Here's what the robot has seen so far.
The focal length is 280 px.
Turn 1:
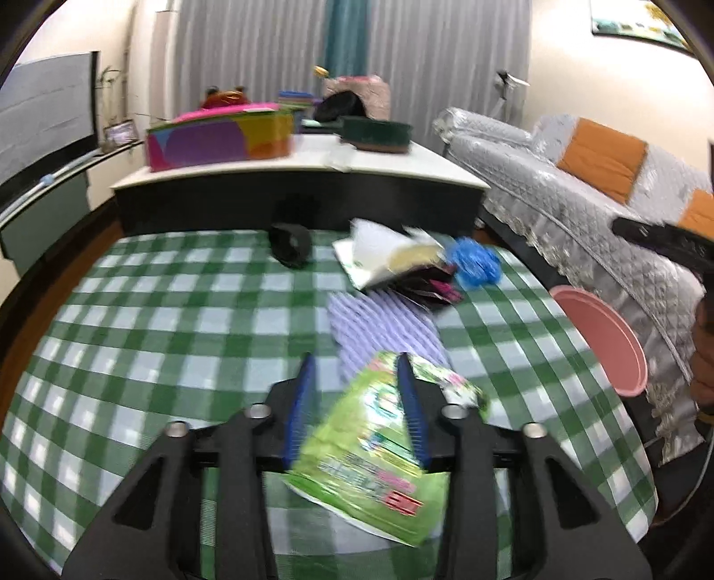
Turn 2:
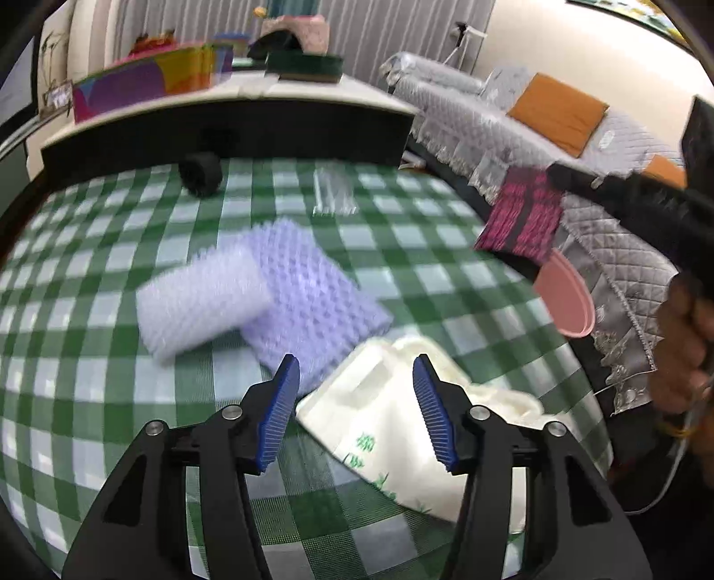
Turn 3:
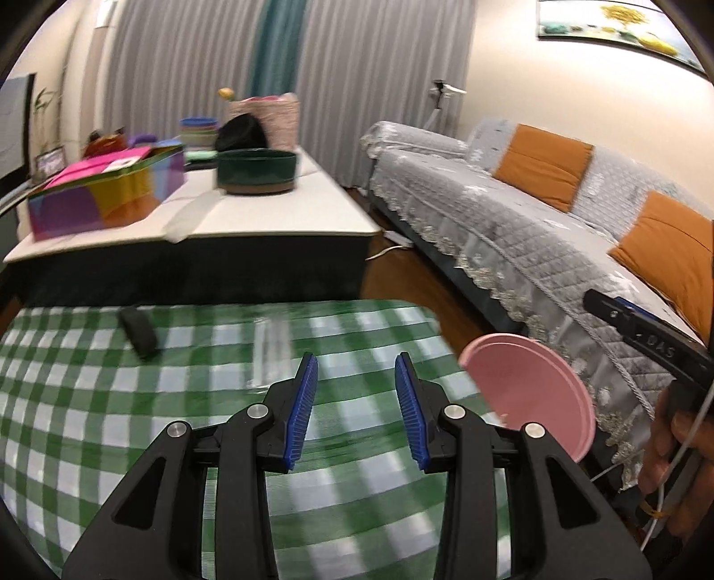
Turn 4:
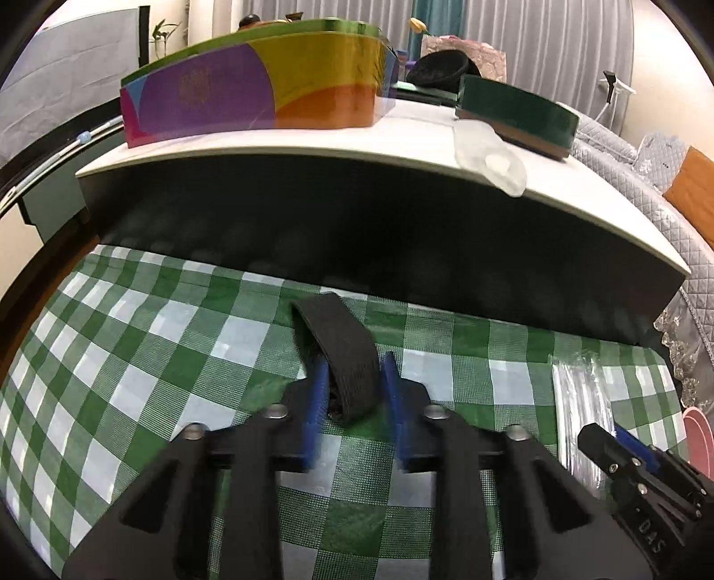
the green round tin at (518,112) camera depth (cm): 18.5
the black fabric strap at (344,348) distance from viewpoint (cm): 11.7
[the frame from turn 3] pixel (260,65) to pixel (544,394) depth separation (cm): 95.6
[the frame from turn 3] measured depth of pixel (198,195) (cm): 36.0
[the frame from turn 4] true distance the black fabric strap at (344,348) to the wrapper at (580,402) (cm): 17.1
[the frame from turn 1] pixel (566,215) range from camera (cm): 68.7
